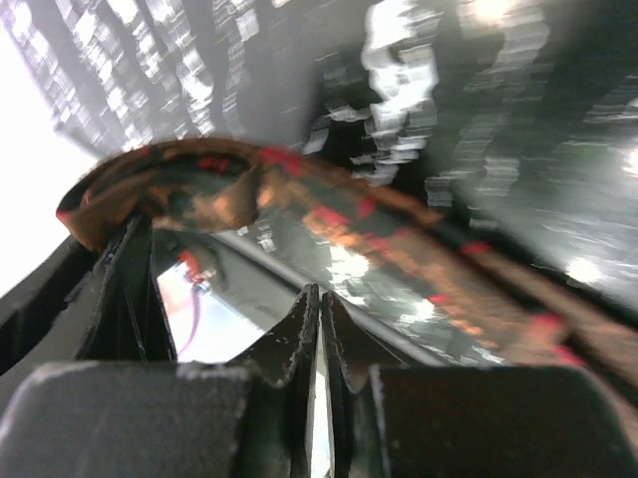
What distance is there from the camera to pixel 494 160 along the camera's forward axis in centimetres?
15.6

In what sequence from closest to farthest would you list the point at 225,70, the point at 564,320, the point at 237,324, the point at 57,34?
the point at 564,320
the point at 225,70
the point at 57,34
the point at 237,324

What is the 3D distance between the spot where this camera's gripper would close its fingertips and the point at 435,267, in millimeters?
62

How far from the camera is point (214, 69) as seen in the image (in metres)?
0.239

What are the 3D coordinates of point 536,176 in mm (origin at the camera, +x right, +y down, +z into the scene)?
(82, -26, 149)

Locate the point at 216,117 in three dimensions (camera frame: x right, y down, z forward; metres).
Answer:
(-0.073, -0.087, 0.269)

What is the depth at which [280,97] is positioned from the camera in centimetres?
21.6

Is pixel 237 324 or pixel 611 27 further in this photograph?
pixel 237 324

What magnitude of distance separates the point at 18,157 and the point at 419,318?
640 mm

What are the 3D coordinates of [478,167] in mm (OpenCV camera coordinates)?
(65, -32, 163)

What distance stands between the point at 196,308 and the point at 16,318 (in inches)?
19.10

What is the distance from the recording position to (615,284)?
154mm

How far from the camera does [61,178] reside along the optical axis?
25.38 inches

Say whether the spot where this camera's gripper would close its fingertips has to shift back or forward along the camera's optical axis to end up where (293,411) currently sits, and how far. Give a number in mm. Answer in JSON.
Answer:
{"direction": "back", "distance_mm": 99}

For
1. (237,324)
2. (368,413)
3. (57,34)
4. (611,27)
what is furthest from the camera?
(237,324)

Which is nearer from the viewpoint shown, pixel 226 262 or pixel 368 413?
pixel 368 413

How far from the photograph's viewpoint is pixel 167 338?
0.198 metres

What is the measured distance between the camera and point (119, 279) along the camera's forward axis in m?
0.164

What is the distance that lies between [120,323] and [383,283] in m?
0.156

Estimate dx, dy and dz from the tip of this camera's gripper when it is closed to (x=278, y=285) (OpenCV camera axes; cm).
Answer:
(-4.0, 2.0, 21.7)

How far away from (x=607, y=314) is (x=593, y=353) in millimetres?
19

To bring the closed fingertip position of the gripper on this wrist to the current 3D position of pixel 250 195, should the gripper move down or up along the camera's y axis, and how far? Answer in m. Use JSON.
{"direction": "up", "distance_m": 0.043}

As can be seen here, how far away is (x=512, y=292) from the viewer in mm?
173

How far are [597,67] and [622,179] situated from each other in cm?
3.9

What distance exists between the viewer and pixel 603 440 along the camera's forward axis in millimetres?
31

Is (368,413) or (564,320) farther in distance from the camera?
(564,320)

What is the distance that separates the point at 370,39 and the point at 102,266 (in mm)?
148
